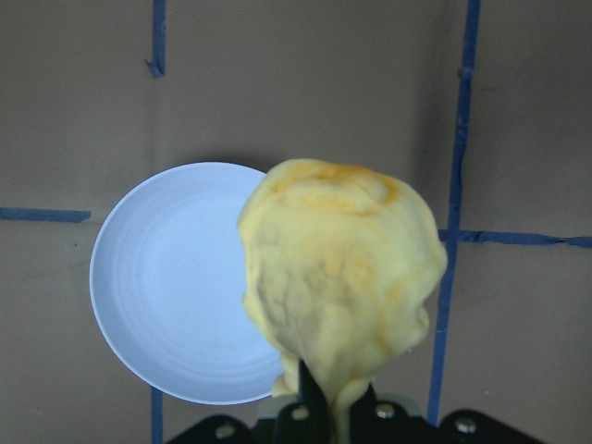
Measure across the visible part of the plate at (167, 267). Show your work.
Actual span ≈ 19.1 cm
Opposite edges: (171, 169), (192, 400)
Apparent span = √((192 - 171)² + (400 - 169)²) = 232 px
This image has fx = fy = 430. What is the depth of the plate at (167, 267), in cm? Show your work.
Depth = focal length × actual span / apparent span = 430 × 19.1 / 232 = 35.4 cm
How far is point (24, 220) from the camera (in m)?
0.36
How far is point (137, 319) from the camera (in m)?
0.36
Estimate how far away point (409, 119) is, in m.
0.34
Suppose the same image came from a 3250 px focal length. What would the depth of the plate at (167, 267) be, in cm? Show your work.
Depth = focal length × actual span / apparent span = 3250 × 19.1 / 232 = 267.6 cm
